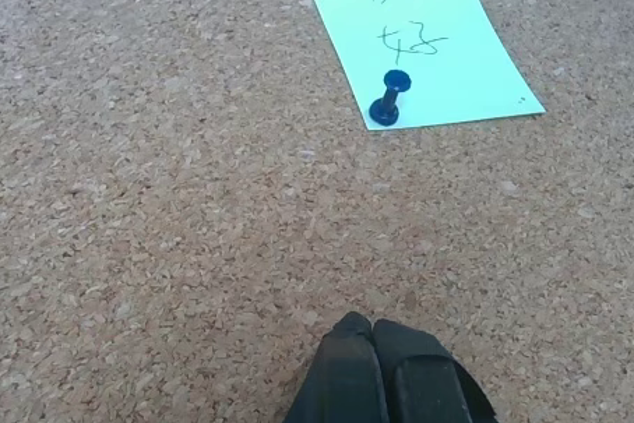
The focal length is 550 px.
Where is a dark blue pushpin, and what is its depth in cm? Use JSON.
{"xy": [388, 99], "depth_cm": 13.7}
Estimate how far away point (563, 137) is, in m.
0.15
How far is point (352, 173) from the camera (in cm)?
13.1
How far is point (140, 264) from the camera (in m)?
0.11
